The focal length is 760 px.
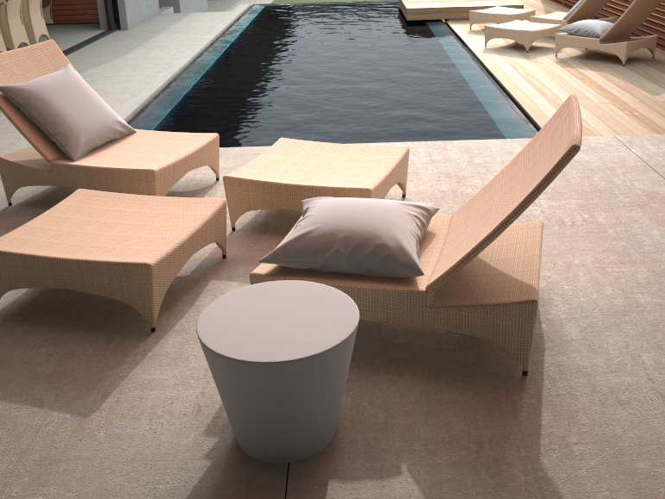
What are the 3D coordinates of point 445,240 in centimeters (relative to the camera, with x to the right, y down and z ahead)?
(44, -3, 297)

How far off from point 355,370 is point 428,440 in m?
0.44

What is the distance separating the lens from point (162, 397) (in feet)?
8.61

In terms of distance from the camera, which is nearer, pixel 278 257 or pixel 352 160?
pixel 278 257

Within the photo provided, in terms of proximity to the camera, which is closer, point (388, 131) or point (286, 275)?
point (286, 275)

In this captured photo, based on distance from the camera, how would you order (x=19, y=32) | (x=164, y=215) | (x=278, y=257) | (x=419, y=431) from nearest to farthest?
(x=419, y=431)
(x=278, y=257)
(x=164, y=215)
(x=19, y=32)

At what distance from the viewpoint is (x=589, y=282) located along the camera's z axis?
10.6 ft

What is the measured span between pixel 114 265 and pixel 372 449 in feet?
4.04

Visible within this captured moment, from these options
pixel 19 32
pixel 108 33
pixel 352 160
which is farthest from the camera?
pixel 108 33

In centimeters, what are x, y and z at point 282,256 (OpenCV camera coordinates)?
(-18, 2, 274)

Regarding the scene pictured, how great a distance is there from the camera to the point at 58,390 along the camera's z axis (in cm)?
269

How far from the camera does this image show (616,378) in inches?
102

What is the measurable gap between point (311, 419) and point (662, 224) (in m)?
2.35

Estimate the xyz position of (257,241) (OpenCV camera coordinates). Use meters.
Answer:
(-0.37, -0.04, 3.75)

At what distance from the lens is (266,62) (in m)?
9.75

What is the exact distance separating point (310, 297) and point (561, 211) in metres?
2.04

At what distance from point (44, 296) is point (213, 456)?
138 centimetres

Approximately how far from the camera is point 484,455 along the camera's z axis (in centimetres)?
229

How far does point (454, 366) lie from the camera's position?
8.87ft

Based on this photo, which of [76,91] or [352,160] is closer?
[352,160]

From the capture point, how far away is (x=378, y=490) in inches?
85.8

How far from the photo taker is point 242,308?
91.9 inches

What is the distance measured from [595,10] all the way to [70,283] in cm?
958
